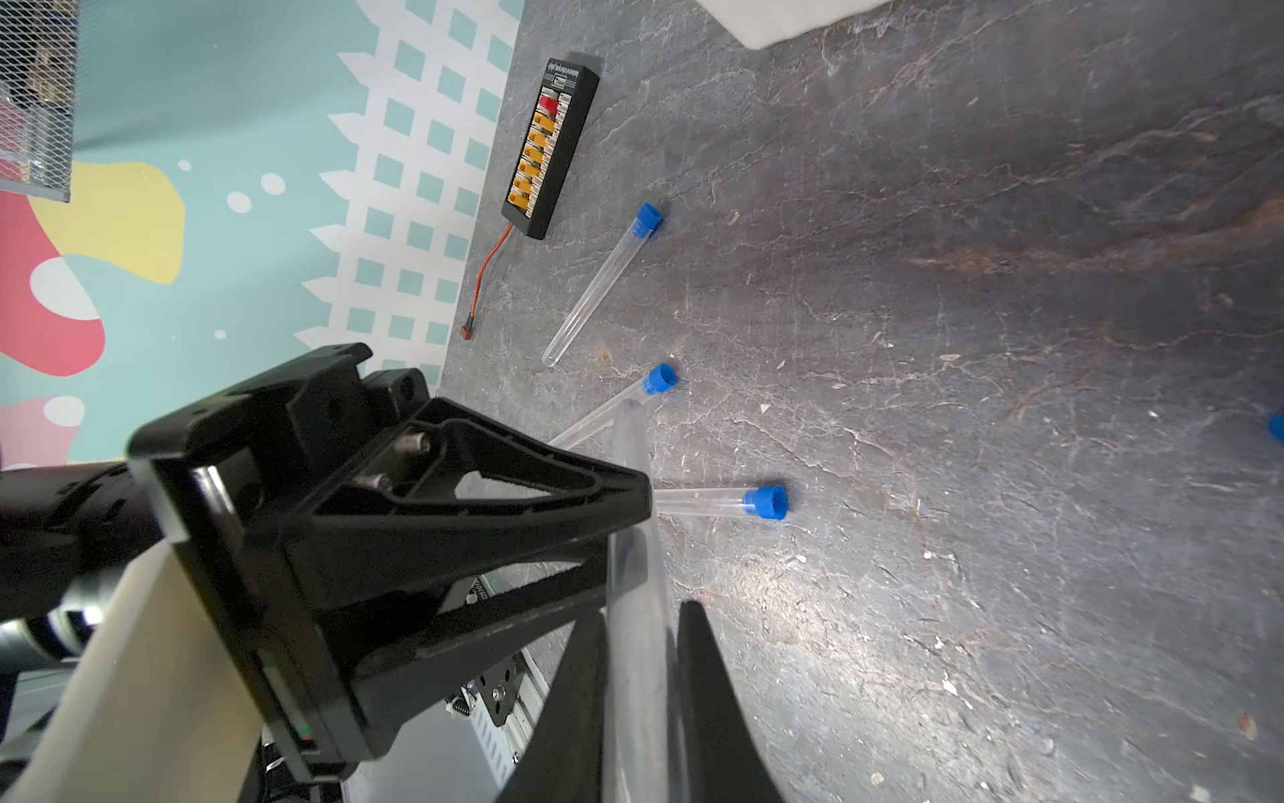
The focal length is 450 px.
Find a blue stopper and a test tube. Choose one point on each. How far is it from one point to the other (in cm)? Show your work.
Blue stopper: at (769, 500), depth ≈ 23.5 cm
Test tube: at (649, 219), depth ≈ 32.1 cm
Difference in the image plane ≈ 17.8 cm
Depth difference = 32.1 − 23.5 = 8.6 cm
Total distance = √(difference in the image plane² + depth difference²) = √(17.8² + 8.6²) = 19.8 cm
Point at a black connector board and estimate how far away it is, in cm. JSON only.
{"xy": [568, 85], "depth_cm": 39.8}
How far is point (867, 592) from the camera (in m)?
0.210
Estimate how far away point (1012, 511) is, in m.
0.175
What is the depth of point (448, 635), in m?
0.116
